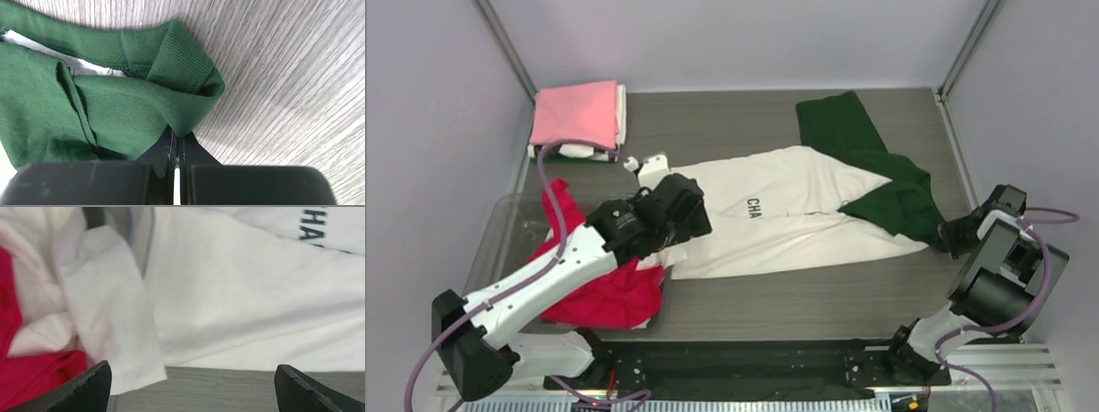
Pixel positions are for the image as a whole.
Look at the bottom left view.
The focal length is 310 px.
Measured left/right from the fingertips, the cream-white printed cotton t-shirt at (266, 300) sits 7.1 centimetres to the right.
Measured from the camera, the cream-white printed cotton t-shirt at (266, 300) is 32.7 centimetres away.
